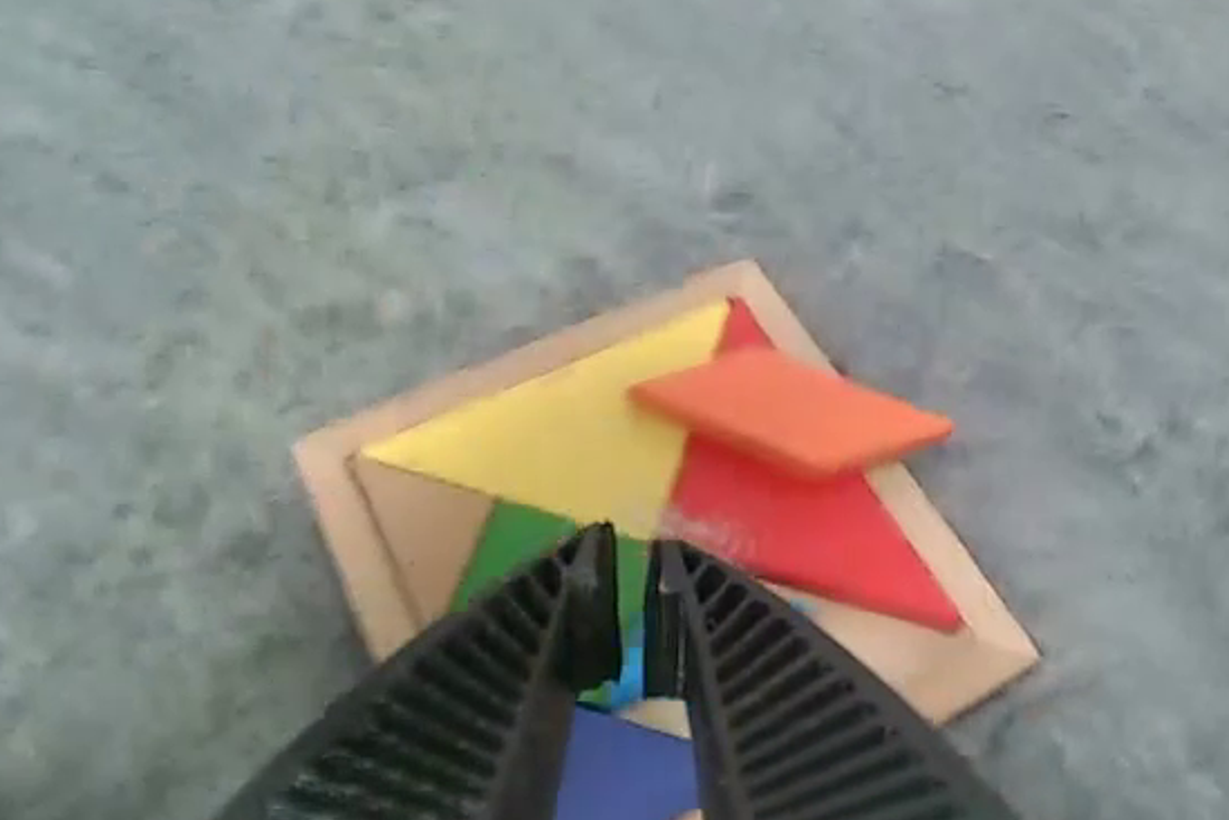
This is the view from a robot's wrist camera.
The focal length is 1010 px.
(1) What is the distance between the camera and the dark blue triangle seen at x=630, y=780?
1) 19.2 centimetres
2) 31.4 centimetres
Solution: 1) 19.2 centimetres
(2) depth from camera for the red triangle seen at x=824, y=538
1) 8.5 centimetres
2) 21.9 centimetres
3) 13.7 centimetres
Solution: 2) 21.9 centimetres
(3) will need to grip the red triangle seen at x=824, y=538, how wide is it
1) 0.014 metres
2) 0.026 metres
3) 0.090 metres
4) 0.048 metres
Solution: 2) 0.026 metres
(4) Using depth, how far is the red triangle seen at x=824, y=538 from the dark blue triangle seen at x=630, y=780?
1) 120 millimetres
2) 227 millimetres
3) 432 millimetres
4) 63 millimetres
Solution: 4) 63 millimetres
